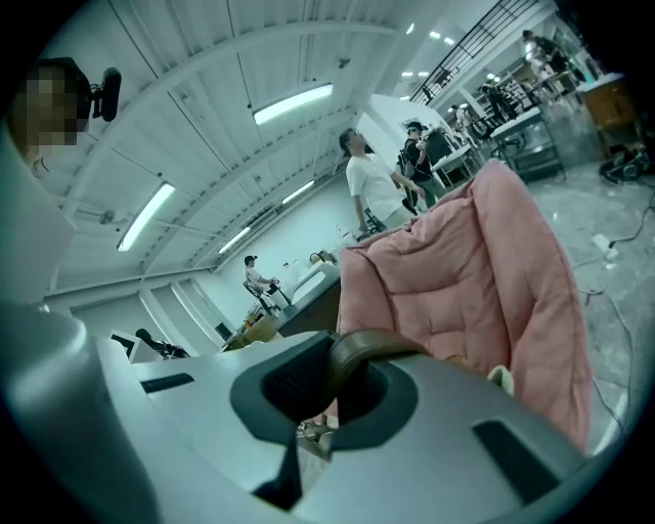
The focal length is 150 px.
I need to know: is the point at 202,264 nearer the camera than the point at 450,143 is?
no
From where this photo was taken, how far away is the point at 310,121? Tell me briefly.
2.37 metres from the camera.
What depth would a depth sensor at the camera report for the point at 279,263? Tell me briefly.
Around 4.10 metres.
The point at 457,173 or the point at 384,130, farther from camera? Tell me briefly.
I think the point at 384,130.
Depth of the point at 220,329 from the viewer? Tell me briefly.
Close to 3.50 metres.
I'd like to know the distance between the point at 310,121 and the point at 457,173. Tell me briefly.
Approximately 2.80 metres.
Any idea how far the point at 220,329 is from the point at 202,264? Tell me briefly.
Best guess: 1.95 metres.
